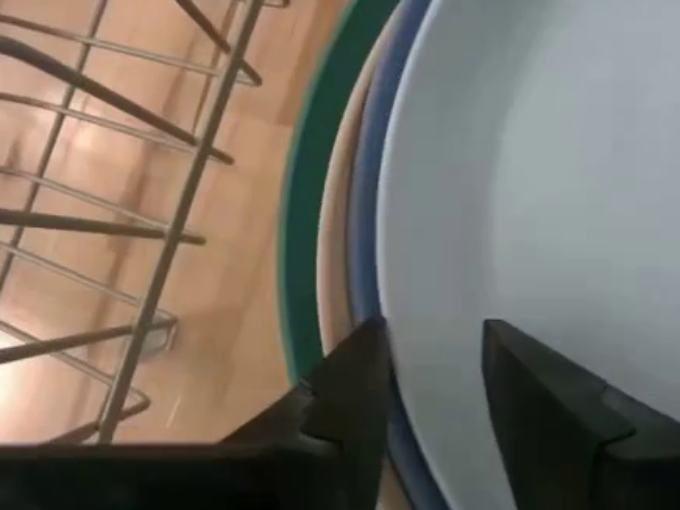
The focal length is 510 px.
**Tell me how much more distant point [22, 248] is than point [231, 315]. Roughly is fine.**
Around 4 centimeters.

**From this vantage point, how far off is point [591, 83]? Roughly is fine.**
Around 12 centimeters.

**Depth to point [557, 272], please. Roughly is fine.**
Around 12 centimeters.

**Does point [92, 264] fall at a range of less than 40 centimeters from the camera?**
Yep.

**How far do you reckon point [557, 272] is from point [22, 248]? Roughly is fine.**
Around 21 centimeters.

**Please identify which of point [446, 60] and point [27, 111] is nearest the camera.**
Point [446, 60].

